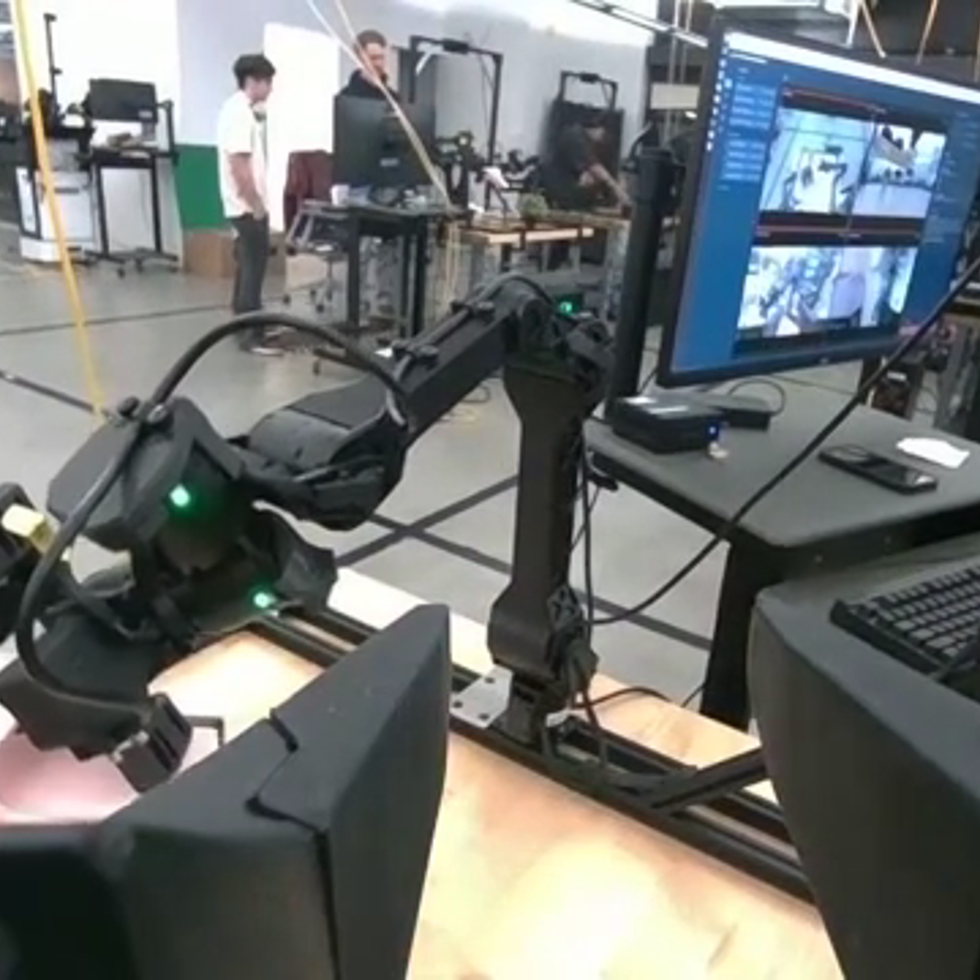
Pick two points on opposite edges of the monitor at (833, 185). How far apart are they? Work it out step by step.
Actual span ≈ 39.0 cm
Edges: (799, 365), (858, 58)
Span in pixels = √((858 − 799)² + (365 − 58)²) = 313 px
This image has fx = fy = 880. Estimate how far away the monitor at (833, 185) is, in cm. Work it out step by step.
Distance from the camera = focal length × actual span / span in pixels = 880 × 39.0 / 313 = 109.6 cm
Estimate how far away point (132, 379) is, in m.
4.250
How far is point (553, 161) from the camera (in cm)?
512.1
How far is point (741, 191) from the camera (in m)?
1.039
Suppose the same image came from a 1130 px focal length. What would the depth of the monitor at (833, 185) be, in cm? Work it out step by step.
Distance from the camera = focal length × actual span / span in pixels = 1130 × 39.0 / 313 = 140.8 cm
